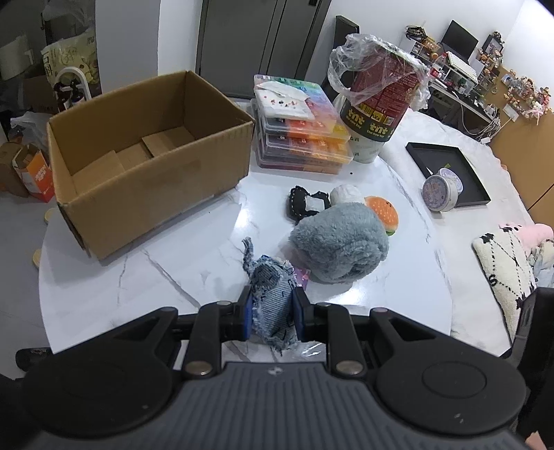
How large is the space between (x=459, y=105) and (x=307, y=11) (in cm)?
137.7

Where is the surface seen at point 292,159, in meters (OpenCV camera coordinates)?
(0.026, -0.099, 0.348)

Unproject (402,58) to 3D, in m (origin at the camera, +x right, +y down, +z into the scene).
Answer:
(0.174, -0.235, 0.259)

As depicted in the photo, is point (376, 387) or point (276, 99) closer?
point (376, 387)

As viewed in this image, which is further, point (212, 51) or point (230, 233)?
point (212, 51)

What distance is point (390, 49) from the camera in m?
0.263

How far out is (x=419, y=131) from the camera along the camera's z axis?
1158mm

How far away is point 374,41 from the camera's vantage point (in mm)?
276

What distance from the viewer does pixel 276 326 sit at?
133 millimetres

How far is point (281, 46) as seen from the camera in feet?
4.706

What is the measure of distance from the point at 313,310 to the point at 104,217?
18.4 cm

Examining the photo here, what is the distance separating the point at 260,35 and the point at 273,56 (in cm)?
19.2

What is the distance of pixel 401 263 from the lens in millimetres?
318

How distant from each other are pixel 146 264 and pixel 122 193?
86 millimetres

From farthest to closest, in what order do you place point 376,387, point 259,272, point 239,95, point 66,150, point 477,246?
point 239,95 > point 477,246 > point 66,150 > point 259,272 > point 376,387

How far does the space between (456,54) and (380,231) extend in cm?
218.0

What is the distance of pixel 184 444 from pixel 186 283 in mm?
218

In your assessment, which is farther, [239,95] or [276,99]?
[239,95]

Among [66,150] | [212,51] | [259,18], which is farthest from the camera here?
[212,51]

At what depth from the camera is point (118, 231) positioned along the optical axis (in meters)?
0.205

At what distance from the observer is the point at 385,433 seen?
35 millimetres

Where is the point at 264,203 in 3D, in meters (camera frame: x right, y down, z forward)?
(-0.012, -0.035, 0.320)

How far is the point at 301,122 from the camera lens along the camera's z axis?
1.109 ft
